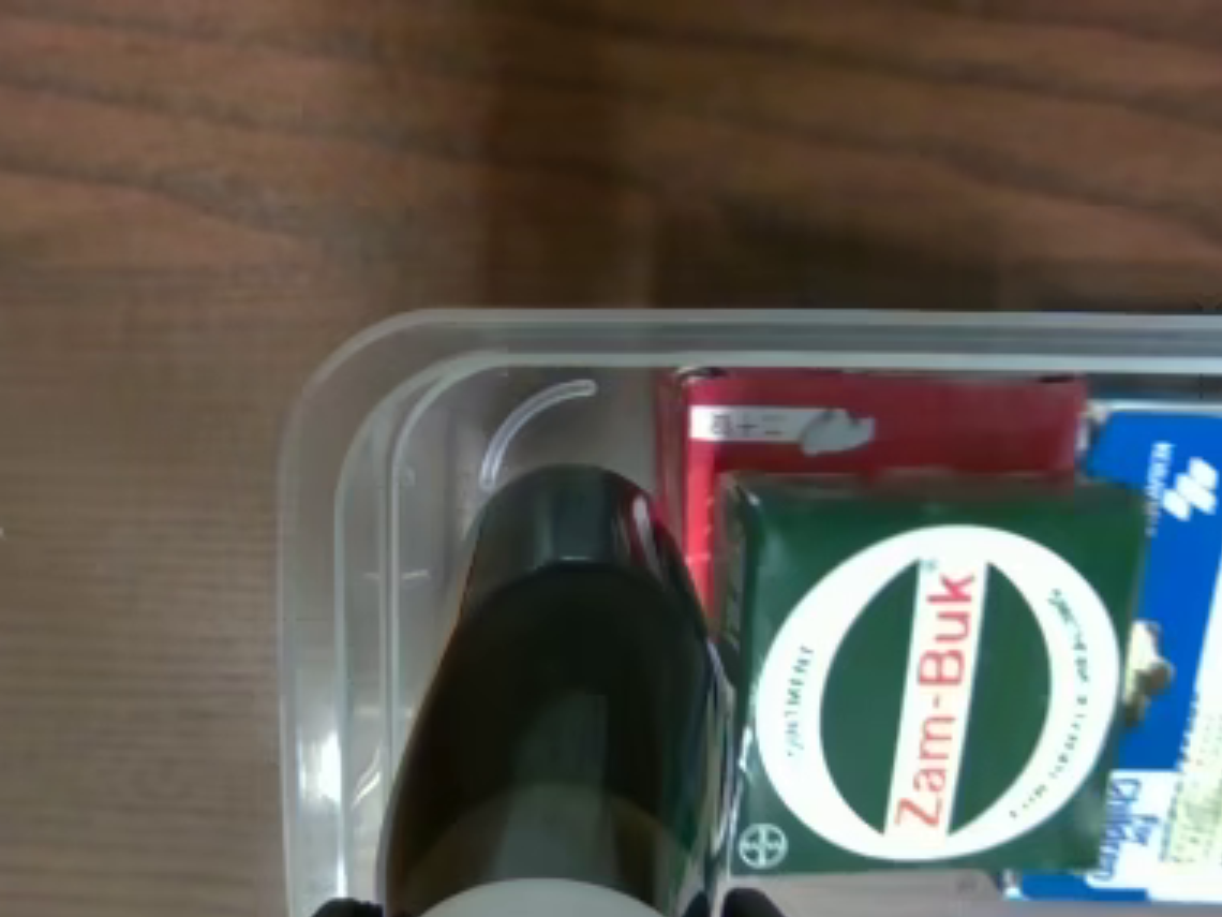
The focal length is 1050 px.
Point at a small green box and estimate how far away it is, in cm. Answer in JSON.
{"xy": [927, 596], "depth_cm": 15.4}
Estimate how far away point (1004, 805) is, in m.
0.165
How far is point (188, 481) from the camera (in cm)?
21.9
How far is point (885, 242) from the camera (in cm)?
20.4
